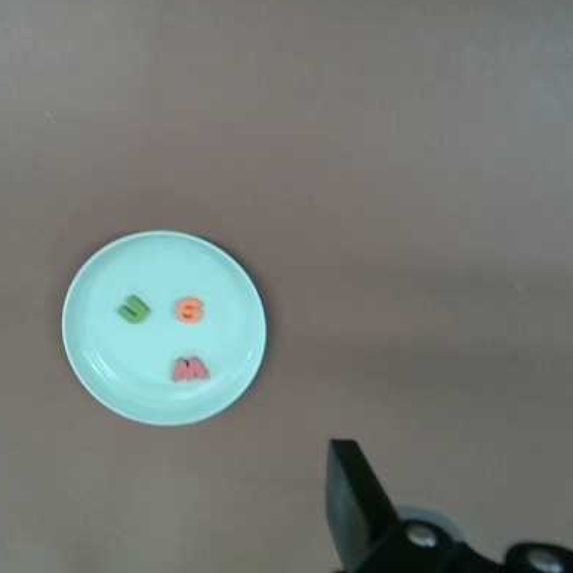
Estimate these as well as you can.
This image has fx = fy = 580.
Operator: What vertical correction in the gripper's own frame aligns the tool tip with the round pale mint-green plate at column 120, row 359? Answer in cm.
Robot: 10.6cm down
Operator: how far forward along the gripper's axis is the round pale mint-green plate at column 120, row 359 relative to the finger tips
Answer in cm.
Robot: approx. 41.1cm
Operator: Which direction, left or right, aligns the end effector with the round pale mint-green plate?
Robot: left
